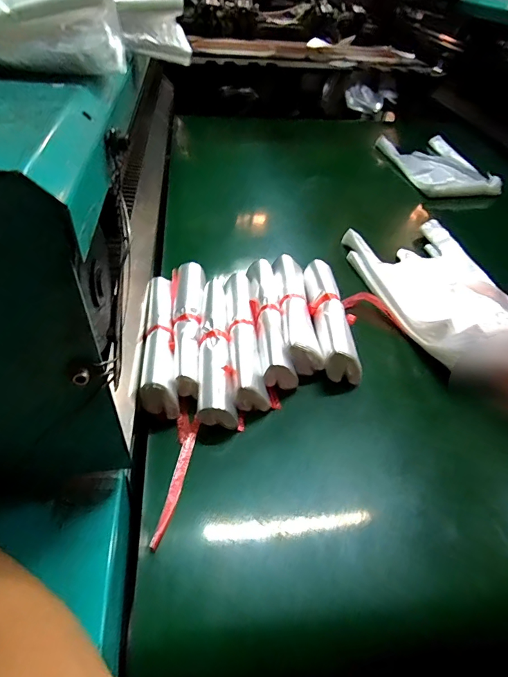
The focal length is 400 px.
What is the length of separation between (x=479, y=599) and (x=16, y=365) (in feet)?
1.443

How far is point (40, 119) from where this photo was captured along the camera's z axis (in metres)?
0.212

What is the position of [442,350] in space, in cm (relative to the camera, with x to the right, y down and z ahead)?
(25.9, 1.7, 55.2)

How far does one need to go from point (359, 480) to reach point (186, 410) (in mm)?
215

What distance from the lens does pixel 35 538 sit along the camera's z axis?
299 millimetres

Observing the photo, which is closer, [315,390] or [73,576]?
[73,576]

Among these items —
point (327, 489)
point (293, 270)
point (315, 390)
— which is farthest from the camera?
point (293, 270)

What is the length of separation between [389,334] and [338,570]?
1.117 feet

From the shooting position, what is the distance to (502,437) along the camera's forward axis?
484 mm

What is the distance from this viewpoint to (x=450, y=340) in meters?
0.546

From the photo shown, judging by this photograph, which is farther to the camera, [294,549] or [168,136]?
[168,136]

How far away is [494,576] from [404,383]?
235mm

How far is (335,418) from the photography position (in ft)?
1.663

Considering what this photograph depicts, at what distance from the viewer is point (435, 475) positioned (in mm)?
453

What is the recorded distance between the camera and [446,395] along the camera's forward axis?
52.8cm

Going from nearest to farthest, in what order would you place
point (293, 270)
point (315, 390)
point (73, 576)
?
point (73, 576), point (315, 390), point (293, 270)

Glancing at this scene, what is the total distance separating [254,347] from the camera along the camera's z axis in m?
0.515

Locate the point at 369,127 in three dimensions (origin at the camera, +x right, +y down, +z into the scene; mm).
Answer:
(331, -605, 1154)

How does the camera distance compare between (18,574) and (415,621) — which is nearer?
(18,574)

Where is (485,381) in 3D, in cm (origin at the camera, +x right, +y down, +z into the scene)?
(29.9, 5.6, 52.0)

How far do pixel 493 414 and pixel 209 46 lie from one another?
1526 millimetres

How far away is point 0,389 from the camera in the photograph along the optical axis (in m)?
0.259

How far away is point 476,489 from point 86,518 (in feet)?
1.297
